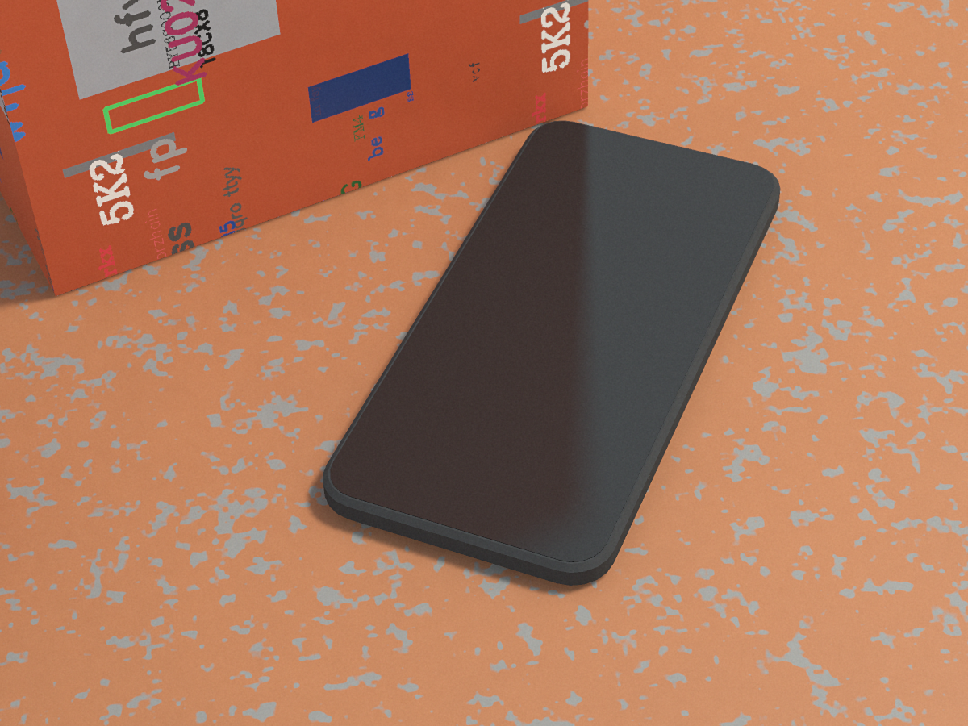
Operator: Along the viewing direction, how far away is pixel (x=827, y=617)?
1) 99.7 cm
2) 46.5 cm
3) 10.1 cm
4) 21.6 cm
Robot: 2
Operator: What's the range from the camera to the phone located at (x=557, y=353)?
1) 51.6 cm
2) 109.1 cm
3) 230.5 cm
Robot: 1
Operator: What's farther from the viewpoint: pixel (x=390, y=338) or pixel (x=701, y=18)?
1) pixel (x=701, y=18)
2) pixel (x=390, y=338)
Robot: 1
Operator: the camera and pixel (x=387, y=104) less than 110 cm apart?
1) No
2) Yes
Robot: 2
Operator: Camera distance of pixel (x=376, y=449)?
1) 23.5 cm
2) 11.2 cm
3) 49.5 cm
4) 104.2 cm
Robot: 3
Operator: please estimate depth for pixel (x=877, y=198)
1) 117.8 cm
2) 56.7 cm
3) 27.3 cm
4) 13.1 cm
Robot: 2
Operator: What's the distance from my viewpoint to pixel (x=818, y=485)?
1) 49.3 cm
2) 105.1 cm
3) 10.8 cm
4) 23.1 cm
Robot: 1
